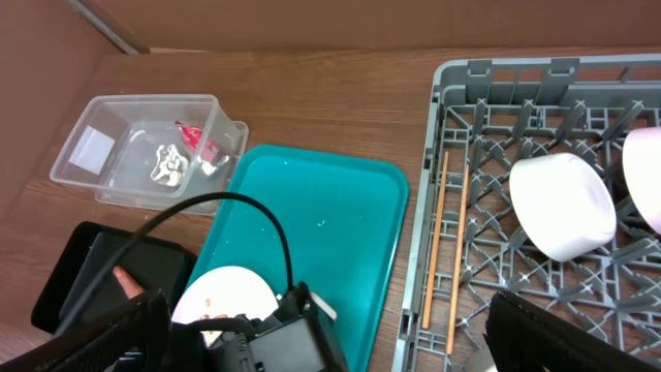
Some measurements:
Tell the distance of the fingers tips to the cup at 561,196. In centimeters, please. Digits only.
32.7
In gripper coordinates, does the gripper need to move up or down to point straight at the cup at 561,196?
down
